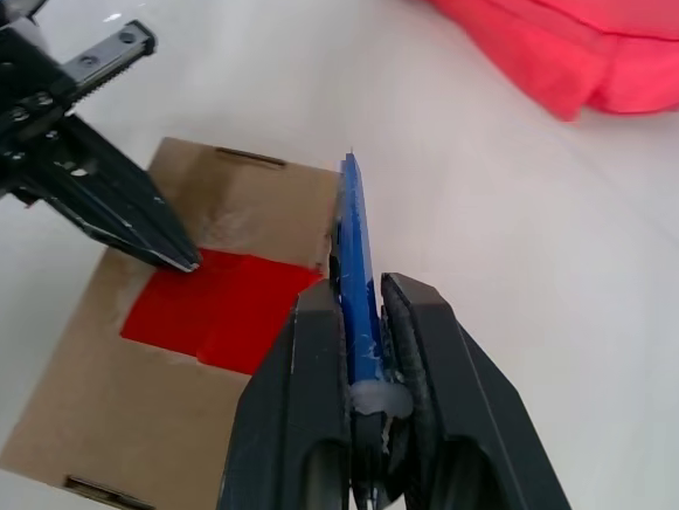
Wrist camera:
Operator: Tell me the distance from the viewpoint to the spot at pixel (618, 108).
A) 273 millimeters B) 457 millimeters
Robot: A
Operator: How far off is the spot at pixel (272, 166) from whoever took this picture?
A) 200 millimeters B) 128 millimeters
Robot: A
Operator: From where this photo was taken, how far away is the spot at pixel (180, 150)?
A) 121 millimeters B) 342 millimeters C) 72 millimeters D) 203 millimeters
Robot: D
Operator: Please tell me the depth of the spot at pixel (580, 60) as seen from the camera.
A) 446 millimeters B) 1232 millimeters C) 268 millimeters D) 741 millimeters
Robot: C
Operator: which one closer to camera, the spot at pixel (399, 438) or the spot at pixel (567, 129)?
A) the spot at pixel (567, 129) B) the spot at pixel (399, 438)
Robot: B
